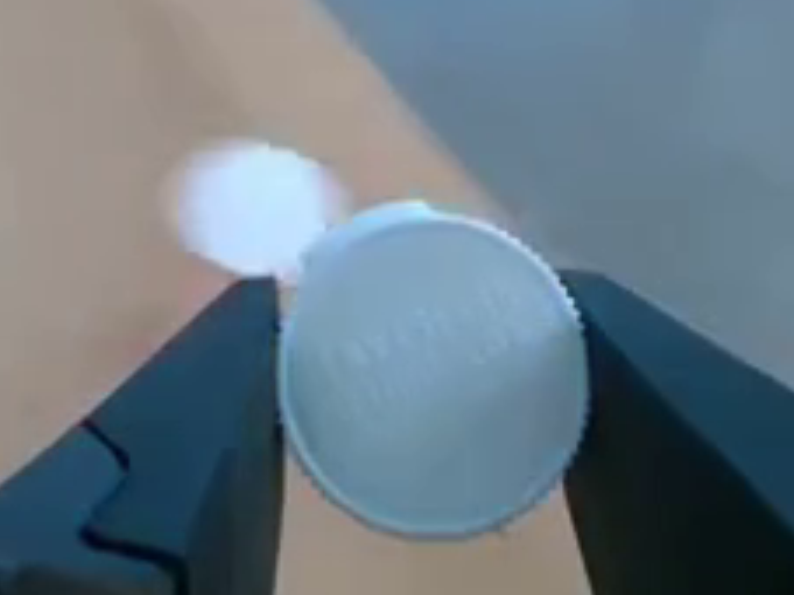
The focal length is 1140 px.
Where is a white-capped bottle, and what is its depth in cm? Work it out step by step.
Location: (435, 376)
Edges: (435, 208), (435, 537)
Span in the image = 537 - 208 = 329 px
True span ≈ 2.6 cm
Depth = focal length * true span / span in the image = 1140 * 2.6 / 329 = 9.0 cm
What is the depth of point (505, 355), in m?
0.09
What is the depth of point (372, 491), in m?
0.09
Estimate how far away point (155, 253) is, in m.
0.26
